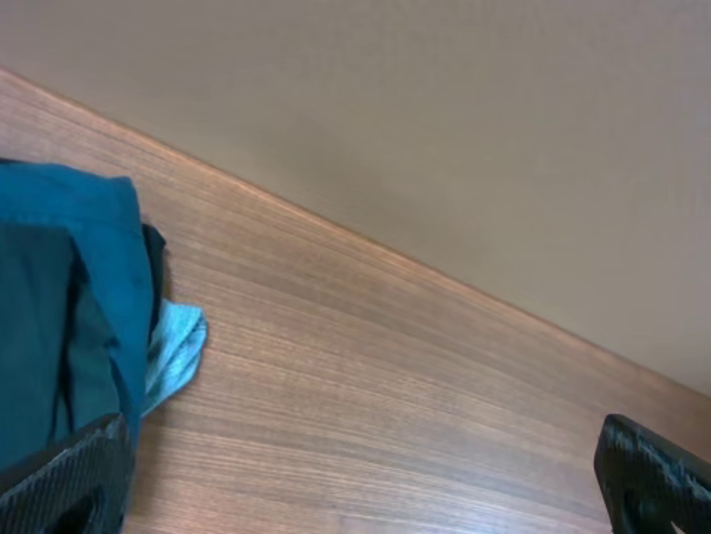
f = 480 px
How far left or right should I steer the arm to line up with the blue garment at (178, 338), in inches? Number only. Use signs: + is right. Answer: -5.6
which way to nudge the arm for the cloth at (3, 334), left or right Answer: left
In the direction the gripper is pointing, how far off is the blue garment at (178, 338), in inches? Number only. Answer: 9.0
fingertips to the cloth at (3, 334), forward component along the approach axis only, in inches? Number only. Answer: 5.1
